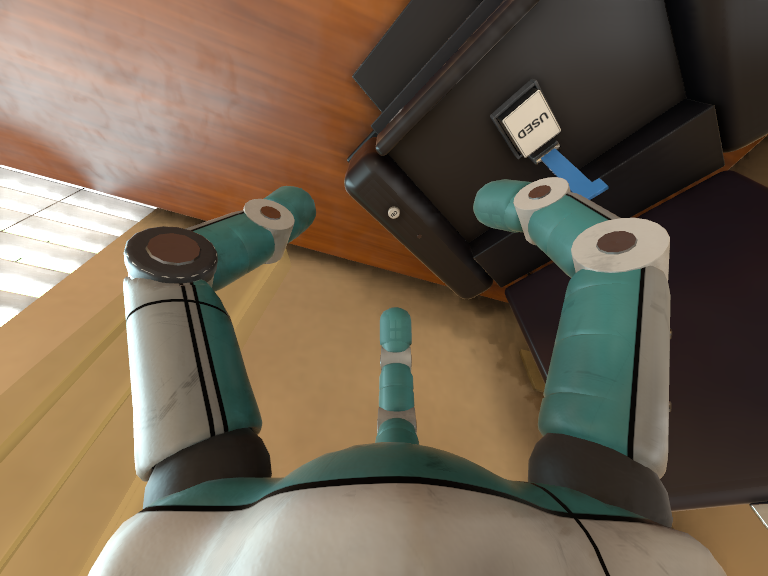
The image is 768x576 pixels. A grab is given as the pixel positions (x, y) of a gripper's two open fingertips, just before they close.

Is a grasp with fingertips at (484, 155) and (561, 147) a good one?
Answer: No

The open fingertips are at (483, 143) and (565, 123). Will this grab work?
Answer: Yes

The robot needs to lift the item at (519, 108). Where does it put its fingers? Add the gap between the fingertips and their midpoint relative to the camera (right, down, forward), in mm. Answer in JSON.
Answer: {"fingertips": [[494, 145], [552, 98]], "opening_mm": 67, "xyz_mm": [152, -182, 315]}

